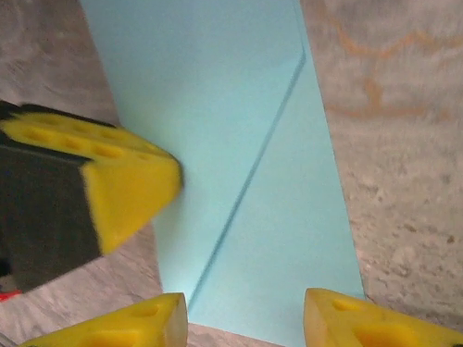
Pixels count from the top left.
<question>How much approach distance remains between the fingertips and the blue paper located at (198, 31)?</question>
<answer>It's 6 cm.</answer>
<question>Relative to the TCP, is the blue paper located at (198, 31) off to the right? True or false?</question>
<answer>False</answer>
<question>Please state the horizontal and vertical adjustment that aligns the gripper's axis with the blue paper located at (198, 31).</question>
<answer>It's 2 cm left and 6 cm up in the gripper's frame.</answer>
